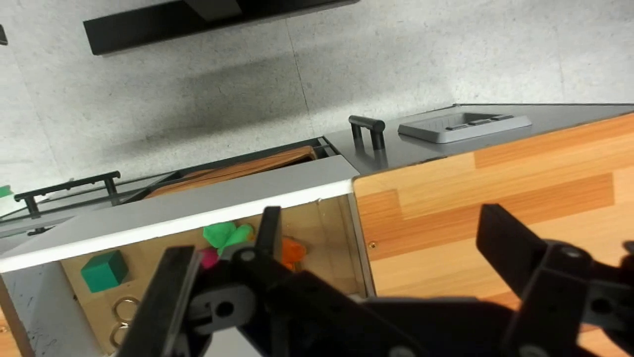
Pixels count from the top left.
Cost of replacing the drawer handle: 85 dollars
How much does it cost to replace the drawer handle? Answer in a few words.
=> 85 dollars
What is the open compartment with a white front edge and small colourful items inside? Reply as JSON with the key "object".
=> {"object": "drawer"}
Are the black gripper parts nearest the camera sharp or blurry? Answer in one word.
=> Blurry
What's the 3D distance the green block seen at 104,271 to the spot seen at 293,250 in centimeters? Answer in JSON.
=> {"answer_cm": 20.0}
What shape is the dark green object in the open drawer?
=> Like a cube
